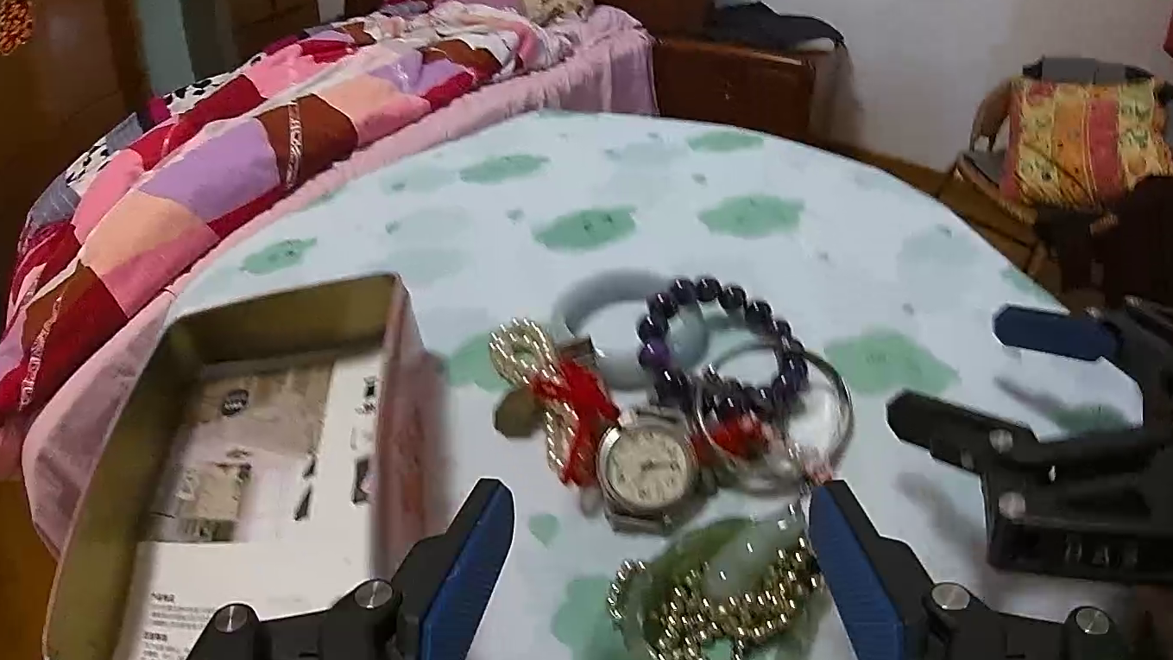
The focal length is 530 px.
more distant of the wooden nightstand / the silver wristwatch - The wooden nightstand
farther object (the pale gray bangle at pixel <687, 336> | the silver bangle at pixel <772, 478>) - The pale gray bangle
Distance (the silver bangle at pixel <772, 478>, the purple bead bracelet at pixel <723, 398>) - 3.7 cm
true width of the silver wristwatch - 3.6 cm
